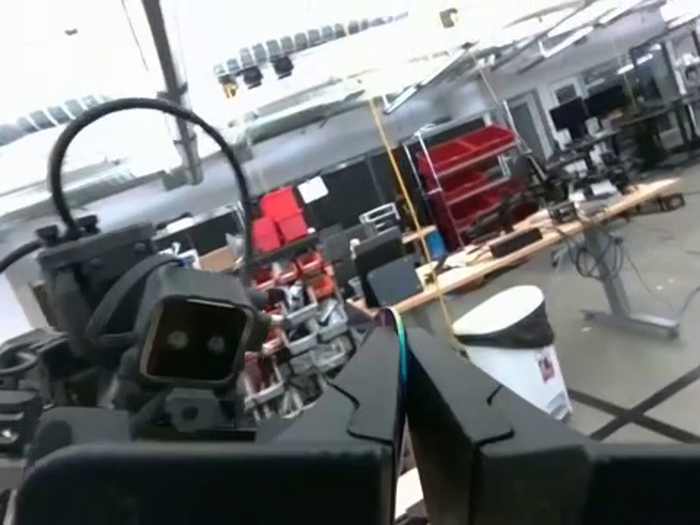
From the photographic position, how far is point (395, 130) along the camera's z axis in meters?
4.966

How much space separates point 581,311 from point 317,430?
354.3 cm

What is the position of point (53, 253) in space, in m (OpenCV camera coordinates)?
(-0.153, -0.005, 0.243)

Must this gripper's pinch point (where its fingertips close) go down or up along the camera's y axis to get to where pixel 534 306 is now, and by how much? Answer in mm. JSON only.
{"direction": "down", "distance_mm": 170}

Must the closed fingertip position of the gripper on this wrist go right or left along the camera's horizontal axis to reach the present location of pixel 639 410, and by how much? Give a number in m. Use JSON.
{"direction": "right", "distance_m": 1.244}

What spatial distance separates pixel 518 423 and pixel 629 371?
2.717 m

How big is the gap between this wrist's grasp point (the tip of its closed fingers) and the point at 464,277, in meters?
2.194

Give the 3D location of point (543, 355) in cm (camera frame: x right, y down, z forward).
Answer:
(84.3, 40.4, 204.8)

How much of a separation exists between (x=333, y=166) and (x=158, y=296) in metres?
4.748

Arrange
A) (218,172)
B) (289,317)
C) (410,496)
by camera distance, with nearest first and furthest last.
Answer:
(410,496), (289,317), (218,172)

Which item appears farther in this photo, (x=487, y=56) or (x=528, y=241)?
(x=487, y=56)

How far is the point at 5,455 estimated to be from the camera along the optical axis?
177 millimetres

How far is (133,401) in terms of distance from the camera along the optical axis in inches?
8.34

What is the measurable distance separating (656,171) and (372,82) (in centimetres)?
325.4

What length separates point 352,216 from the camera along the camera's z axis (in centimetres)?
490.1

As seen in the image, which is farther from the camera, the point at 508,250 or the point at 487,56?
the point at 487,56

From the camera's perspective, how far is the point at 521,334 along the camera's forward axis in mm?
1962

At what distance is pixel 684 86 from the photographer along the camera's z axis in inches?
196.07

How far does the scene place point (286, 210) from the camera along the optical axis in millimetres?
2231

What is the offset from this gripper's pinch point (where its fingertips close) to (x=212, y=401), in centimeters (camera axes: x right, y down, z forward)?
(-7.5, 4.5, 10.8)

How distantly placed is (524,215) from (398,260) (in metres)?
1.201

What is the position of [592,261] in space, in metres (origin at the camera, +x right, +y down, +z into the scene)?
(1.430, -0.004, 2.763)

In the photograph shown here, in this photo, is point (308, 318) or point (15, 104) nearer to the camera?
point (308, 318)

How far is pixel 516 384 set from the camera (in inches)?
80.19

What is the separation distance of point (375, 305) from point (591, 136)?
3.990 metres

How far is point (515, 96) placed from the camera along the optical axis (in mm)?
5027

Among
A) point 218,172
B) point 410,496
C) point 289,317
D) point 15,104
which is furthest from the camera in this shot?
point 218,172
